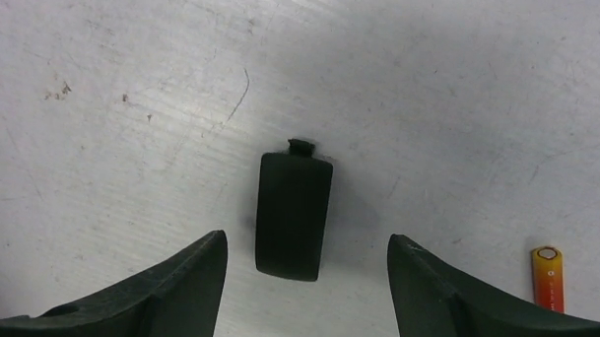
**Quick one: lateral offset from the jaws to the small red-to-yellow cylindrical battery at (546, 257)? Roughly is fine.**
It's 0.10 m to the right.

